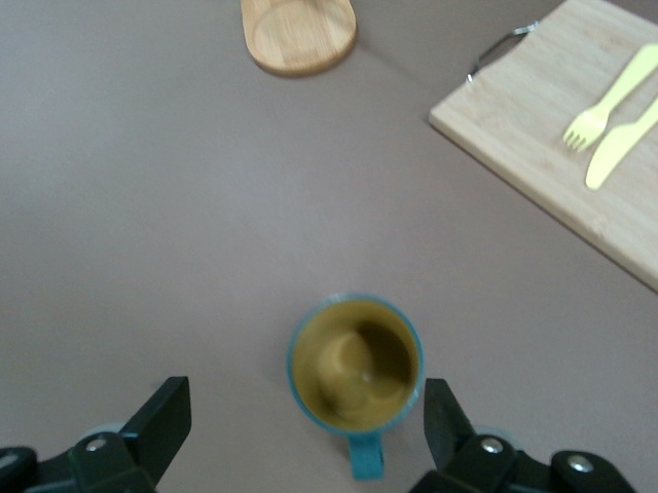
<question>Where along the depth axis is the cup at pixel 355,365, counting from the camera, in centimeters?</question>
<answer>Roughly 32.8 centimeters.</answer>
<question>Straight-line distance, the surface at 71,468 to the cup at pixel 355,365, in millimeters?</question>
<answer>Roughly 249 millimeters.</answer>
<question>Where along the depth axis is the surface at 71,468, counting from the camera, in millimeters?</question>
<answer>Roughly 97 millimeters.</answer>
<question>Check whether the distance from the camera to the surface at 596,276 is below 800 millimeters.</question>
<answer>Yes.</answer>
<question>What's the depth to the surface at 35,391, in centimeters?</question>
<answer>Roughly 35.6 centimeters.</answer>
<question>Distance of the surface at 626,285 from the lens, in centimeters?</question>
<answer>Roughly 32.6 centimeters.</answer>
